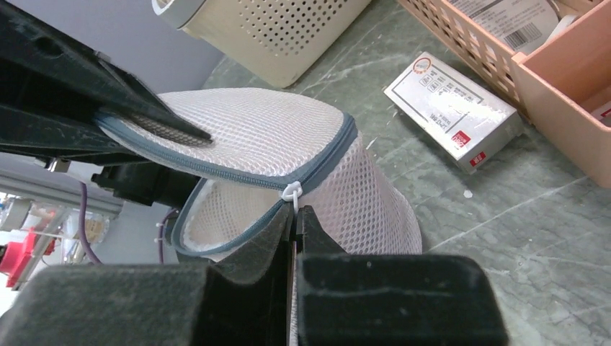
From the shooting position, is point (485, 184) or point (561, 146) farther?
point (485, 184)

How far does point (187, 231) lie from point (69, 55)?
0.12m

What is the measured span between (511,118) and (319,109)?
0.15m

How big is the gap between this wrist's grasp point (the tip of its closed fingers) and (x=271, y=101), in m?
0.08

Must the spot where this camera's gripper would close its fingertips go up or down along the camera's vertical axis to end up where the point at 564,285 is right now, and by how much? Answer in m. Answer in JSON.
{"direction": "down", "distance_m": 0.056}

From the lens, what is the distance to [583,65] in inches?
7.71

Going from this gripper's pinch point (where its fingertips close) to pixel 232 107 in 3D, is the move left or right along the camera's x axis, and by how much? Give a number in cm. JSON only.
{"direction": "left", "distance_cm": 4.1}

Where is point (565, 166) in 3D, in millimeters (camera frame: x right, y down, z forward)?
(184, -3, 224)

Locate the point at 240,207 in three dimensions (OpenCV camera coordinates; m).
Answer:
(-0.050, 0.026, 0.219)

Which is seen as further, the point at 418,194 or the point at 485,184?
the point at 418,194

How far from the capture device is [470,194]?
259 millimetres

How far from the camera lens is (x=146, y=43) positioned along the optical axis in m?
0.65

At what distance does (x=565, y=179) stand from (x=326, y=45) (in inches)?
12.97

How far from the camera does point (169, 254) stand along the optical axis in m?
0.54

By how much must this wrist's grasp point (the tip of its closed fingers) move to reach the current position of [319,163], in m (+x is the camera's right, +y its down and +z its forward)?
(0.010, -0.022, 0.003)

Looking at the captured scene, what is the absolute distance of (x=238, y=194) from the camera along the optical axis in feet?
0.72

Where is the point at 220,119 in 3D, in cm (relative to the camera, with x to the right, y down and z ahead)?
(-5.1, -2.9, 17.6)

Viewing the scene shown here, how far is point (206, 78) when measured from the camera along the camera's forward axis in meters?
0.74

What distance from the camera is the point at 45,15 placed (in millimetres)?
555

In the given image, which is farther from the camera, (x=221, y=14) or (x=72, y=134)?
(x=221, y=14)

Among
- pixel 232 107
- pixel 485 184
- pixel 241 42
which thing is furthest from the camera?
pixel 241 42

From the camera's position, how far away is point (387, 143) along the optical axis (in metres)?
0.33

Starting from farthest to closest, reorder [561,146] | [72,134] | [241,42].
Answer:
[241,42]
[561,146]
[72,134]

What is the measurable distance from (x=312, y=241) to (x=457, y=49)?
0.29 metres

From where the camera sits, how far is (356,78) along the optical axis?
397 mm

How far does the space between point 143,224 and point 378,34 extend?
0.59 metres

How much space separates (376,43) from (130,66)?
53.7 centimetres
